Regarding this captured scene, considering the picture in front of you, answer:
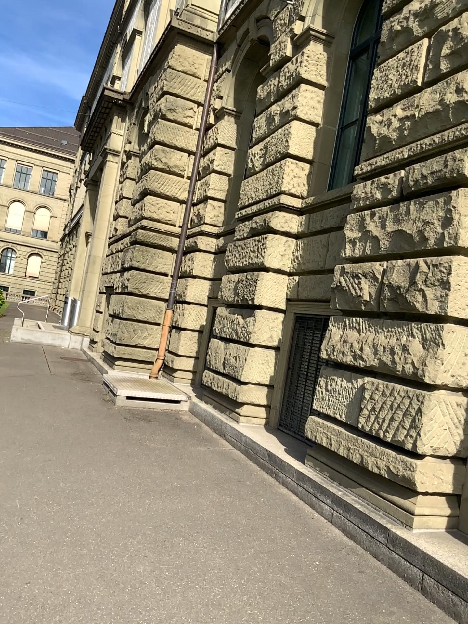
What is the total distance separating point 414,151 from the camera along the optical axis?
4.48 meters

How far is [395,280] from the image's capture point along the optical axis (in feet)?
14.1

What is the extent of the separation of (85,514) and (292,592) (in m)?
1.57

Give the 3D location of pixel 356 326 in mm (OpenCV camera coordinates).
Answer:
(1111, 194, 4703)

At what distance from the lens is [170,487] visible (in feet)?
14.9

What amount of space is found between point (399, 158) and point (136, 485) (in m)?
3.70

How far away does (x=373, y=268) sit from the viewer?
461 cm

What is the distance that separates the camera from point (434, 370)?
381cm

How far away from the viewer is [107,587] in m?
2.85

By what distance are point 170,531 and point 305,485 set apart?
1.60m

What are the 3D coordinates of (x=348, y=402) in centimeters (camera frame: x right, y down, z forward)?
(103, 86, 462)

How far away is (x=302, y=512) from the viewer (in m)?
4.50

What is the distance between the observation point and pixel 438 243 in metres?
3.95

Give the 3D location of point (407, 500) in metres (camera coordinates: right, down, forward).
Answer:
(1.30, 1.46, 3.89)

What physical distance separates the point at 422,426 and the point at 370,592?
3.93 feet

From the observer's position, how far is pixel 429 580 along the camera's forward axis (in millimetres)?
3309
